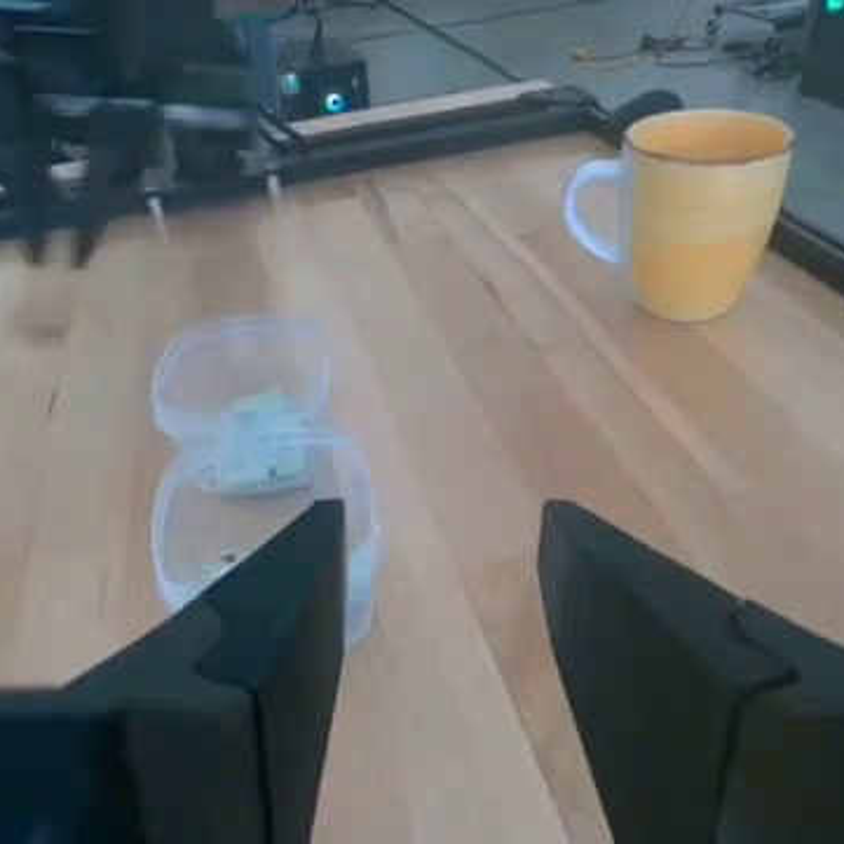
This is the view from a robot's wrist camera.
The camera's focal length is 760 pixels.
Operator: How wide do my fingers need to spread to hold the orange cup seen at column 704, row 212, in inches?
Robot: 4.0 in
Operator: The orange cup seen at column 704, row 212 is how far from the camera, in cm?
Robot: 40.8 cm
